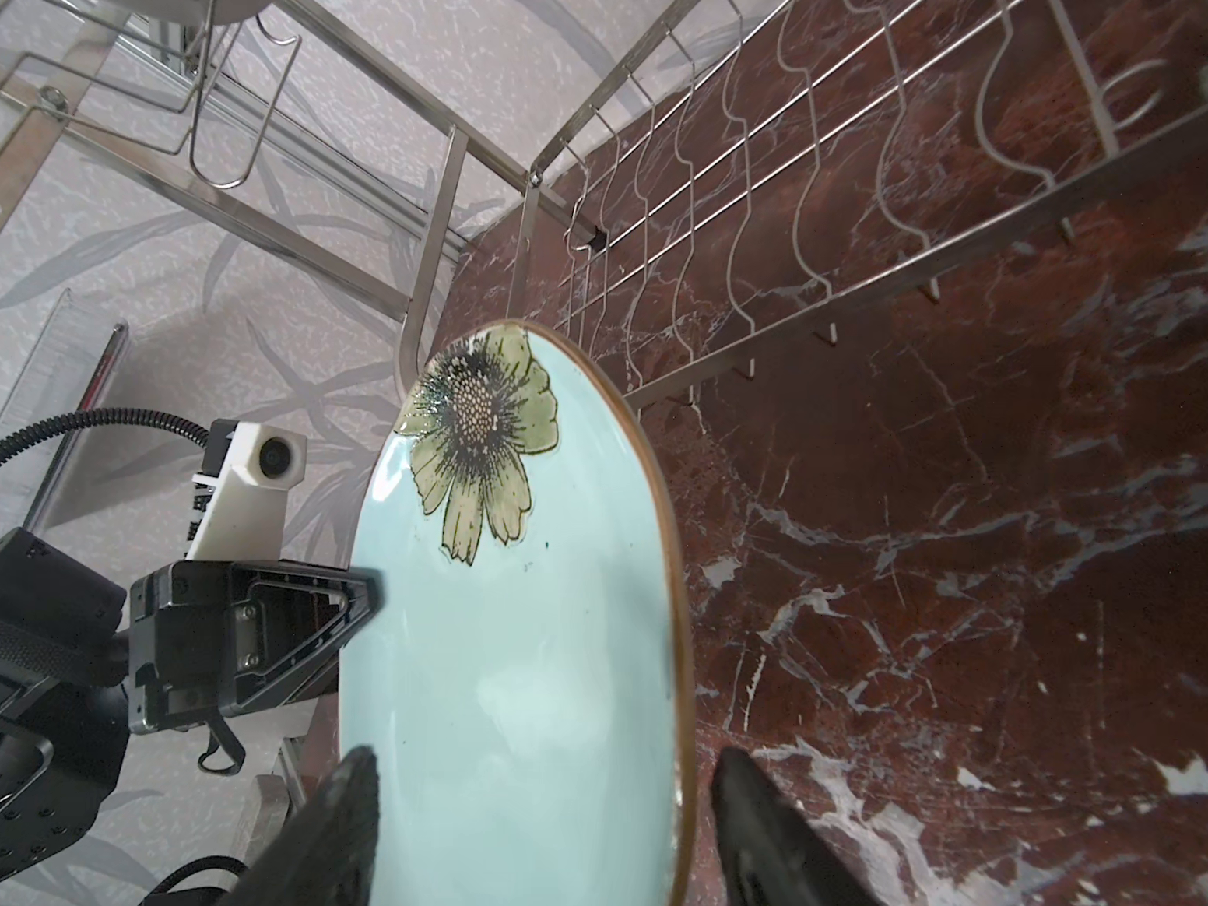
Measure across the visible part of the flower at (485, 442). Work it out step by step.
Actual size ≈ 6.9 cm
Edges: (445, 349), (524, 531)
Apparent size = √((524 - 445)² + (531 - 349)²) = 198 px
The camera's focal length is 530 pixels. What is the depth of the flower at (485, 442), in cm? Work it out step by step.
Distance = focal length · actual size / apparent size = 530 · 6.9 / 198 = 18.5 cm
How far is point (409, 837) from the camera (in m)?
0.18
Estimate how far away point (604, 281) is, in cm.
44.7
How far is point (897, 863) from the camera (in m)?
0.18
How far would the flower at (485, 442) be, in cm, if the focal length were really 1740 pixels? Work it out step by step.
Distance = focal length · actual size / apparent size = 1740 · 6.9 / 198 = 60.6 cm
